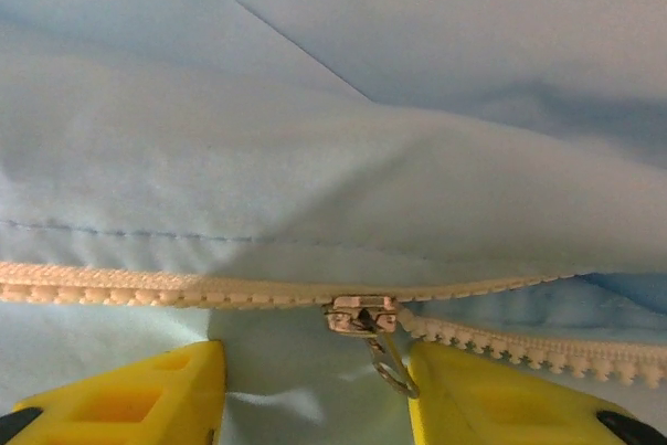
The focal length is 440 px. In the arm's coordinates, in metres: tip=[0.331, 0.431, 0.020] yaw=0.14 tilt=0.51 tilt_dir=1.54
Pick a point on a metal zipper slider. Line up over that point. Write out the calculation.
Metal zipper slider: at (360, 316)
Spot straight below the gripper: (317, 363)
Offset right in the image ~ 0.006 m
Offset up in the image ~ 0.013 m
Image right, in the arm's axes = (cos(yaw), sin(yaw)) = (cos(0.14), sin(0.14)) = (0.990, 0.140)
Image up, in the arm's axes = (-sin(yaw), cos(yaw)) = (-0.140, 0.990)
Move = offset right * image right + offset up * image up = 0.006 * (0.990, 0.140) + 0.013 * (-0.140, 0.990) = (0.004, 0.014) m
New position = tip + move = (0.331, 0.431) + (0.004, 0.014) = (0.335, 0.445) m
Length of the move = sqrt(0.004**2 + 0.014**2) = 0.015 m
Lined up before the move (within 0.02 m)? 0.015 < 0.02, so yes
